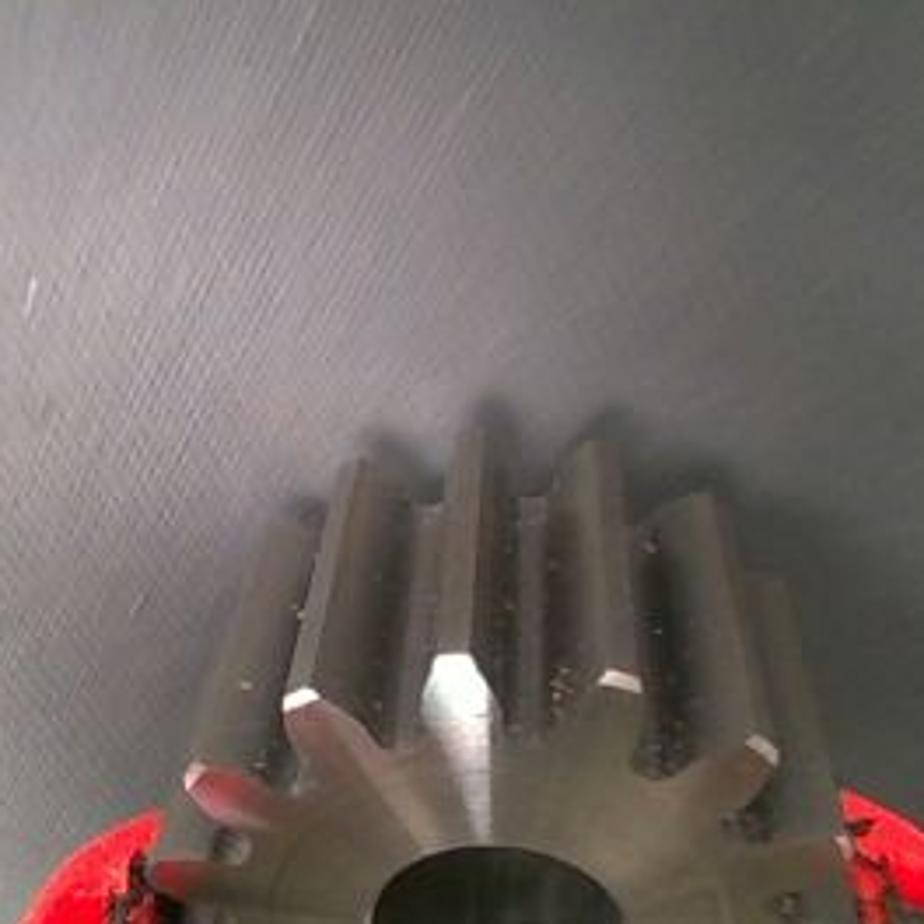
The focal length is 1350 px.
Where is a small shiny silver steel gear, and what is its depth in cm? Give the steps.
Position in the image: (505, 838)
Edge pixels: (157, 882), (811, 715)
Size in the image = √((811 − 157)² + (882 − 715)²) = 675 px
Real size ≈ 4.0 cm
Depth = focal length × real size / size in the image = 1350 × 4.0 / 675 = 8.0 cm
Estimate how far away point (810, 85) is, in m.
0.080
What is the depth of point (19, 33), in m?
0.084
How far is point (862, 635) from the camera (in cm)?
10.0
